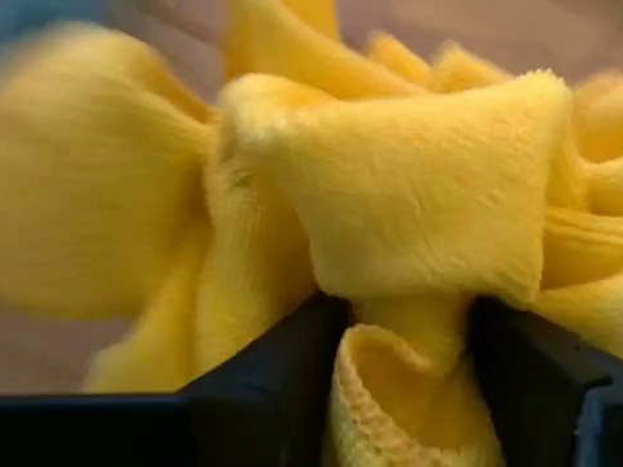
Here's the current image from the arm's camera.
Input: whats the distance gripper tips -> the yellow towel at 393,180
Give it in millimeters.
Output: 43 mm
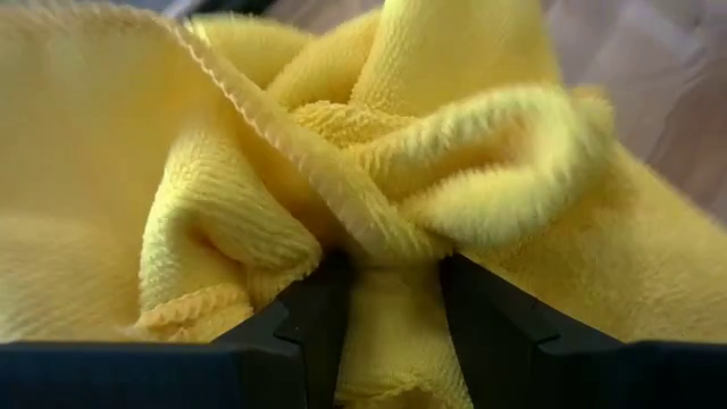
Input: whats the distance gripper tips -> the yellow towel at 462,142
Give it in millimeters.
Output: 42 mm
